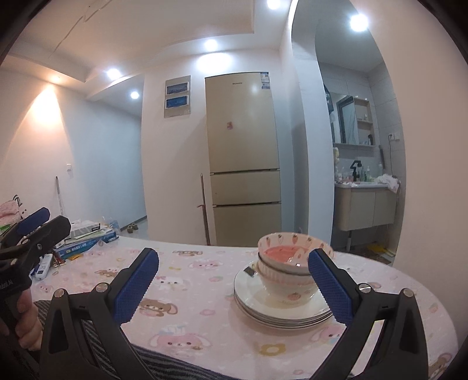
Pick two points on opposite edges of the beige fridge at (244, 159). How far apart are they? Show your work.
Actual size ≈ 51.6 cm
Endpoints: (209, 162), (278, 157)
Apparent size = √((278 − 209)² + (162 − 157)²) = 69 px
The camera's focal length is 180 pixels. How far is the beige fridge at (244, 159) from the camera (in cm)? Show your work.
Depth = focal length × actual size ÷ apparent size = 180 × 51.6 ÷ 69 = 134.6 cm
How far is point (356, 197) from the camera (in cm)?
132.5
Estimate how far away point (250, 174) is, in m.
1.316
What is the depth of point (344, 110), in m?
1.628
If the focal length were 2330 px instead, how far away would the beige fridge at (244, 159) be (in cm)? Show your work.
Depth = focal length × actual size ÷ apparent size = 2330 × 51.6 ÷ 69 = 1742.4 cm
